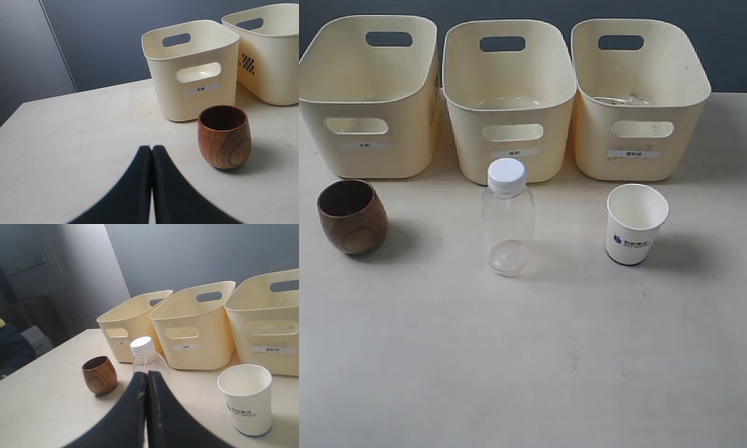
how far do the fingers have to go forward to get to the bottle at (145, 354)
0.239 metres

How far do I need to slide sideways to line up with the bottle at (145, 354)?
0.002 metres to the left

